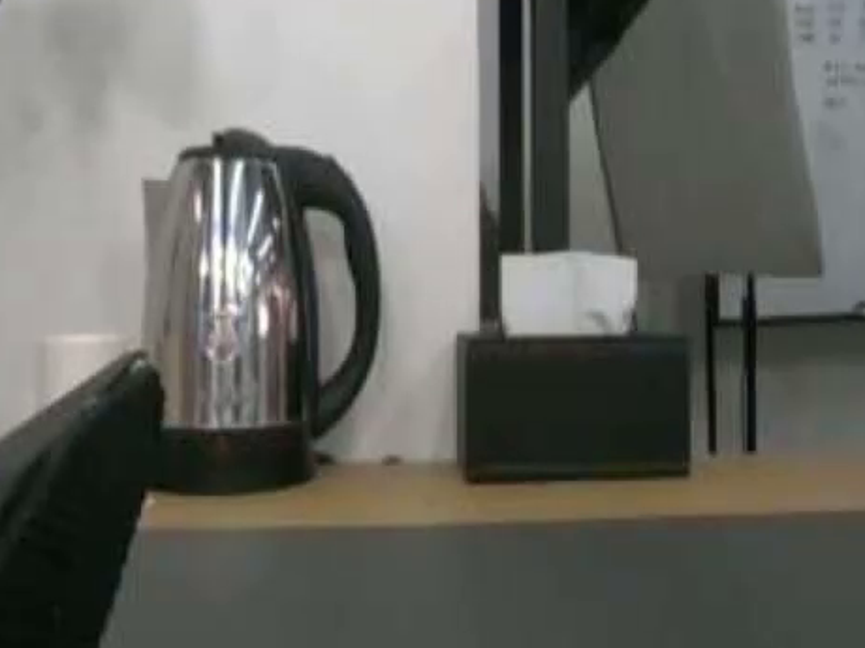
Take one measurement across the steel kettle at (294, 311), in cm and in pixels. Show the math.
Actual span ~ 20.1 cm
Edges: (145, 311), (378, 311)
Apparent span = 378 - 145 = 233 px
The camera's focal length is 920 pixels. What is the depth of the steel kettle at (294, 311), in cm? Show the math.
Depth = focal length * actual span / apparent span = 920 * 20.1 / 233 = 79.4 cm
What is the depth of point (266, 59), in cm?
89.7
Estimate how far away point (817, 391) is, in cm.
293.9
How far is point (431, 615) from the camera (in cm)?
46.3
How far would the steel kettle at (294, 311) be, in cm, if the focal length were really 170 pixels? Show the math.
Depth = focal length * actual span / apparent span = 170 * 20.1 / 233 = 14.7 cm
